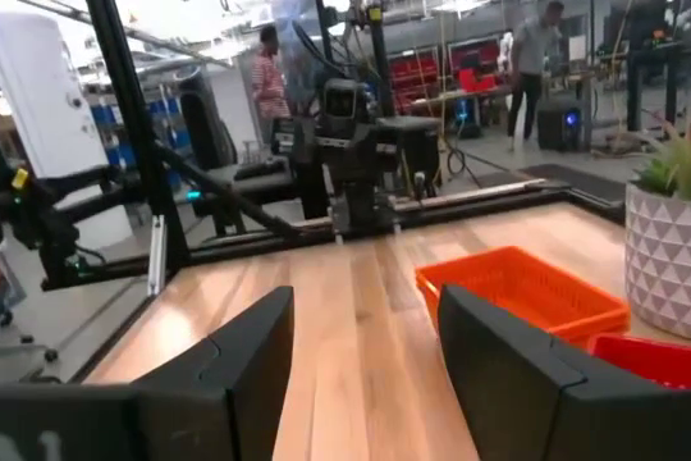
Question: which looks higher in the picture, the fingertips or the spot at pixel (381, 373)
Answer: the fingertips

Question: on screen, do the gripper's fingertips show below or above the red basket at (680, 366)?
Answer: above

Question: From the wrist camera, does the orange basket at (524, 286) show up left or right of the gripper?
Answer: right

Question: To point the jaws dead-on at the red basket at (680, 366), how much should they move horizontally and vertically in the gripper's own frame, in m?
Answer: right: 0.222 meters, down: 0.121 meters

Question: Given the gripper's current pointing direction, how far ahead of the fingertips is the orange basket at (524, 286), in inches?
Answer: around 10.6 inches

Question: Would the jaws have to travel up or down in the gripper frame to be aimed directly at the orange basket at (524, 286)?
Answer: down

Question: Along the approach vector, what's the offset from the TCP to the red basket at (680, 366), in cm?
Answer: around 12.5 centimeters

